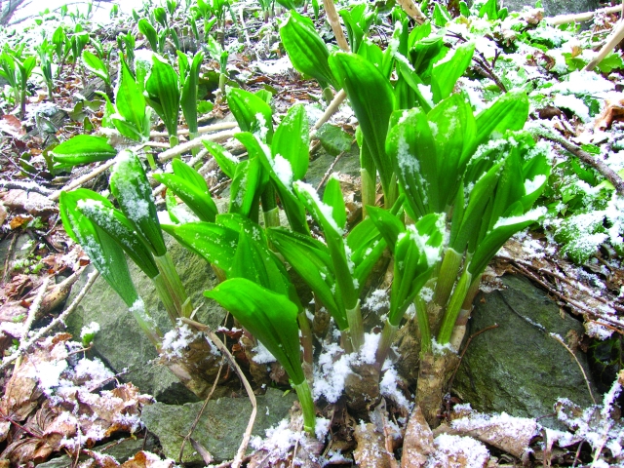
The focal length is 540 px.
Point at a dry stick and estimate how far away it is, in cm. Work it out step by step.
Pixel: (571, 284)
Edge pixels: (514, 259), (623, 308)
Span in pixels = √((623 − 514)² + (308 − 259)²) = 120 px
Physical span ≈ 17.6 cm
Depth = focal length × physical span ÷ span in pixels = 540 × 17.6 ÷ 120 = 79.2 cm
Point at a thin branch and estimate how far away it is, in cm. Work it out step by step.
Pixel: (195, 144)
Edge pixels: (158, 157), (236, 130)
Span in pixels = √((236 − 158)² + (157 − 130)²) = 83 px
Physical span ≈ 13.3 cm
Depth = focal length × physical span ÷ span in pixels = 540 × 13.3 ÷ 83 = 86.5 cm
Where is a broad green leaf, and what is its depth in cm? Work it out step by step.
Pixel: (369, 105)
Edge pixels: (352, 54), (388, 192)
Span in pixels = √((388 − 352)² + (192 − 54)²) = 143 px
Physical span ≈ 17.2 cm
Depth = focal length × physical span ÷ span in pixels = 540 × 17.2 ÷ 143 = 65.0 cm
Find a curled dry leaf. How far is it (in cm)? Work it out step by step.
Pixel: (494, 430)
Edge pixels: (437, 428), (536, 434)
Span in pixels = √((536 − 437)² + (434 − 428)²) = 99 px
Physical span ≈ 12.3 cm
Depth = focal length × physical span ÷ span in pixels = 540 × 12.3 ÷ 99 = 67.1 cm
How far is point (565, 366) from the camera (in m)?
0.719
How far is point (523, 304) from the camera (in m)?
0.780
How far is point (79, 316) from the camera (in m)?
0.991
